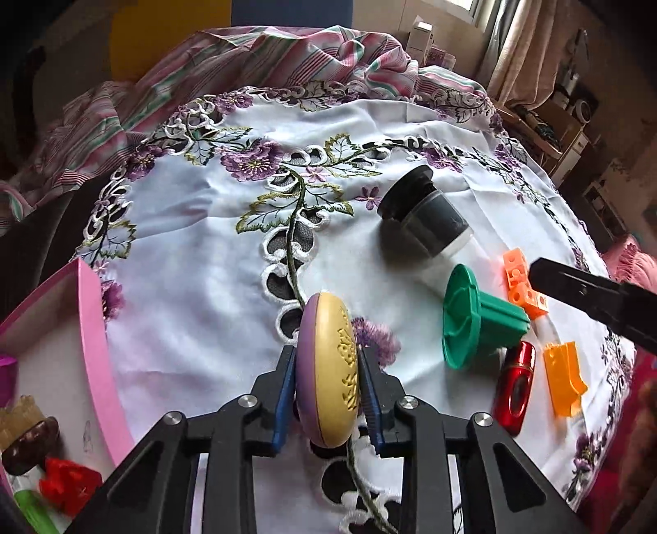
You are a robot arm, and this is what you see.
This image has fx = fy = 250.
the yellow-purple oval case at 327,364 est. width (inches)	1.0
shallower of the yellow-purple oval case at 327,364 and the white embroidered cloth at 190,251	yellow-purple oval case
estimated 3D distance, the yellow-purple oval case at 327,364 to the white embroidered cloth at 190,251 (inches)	5.2
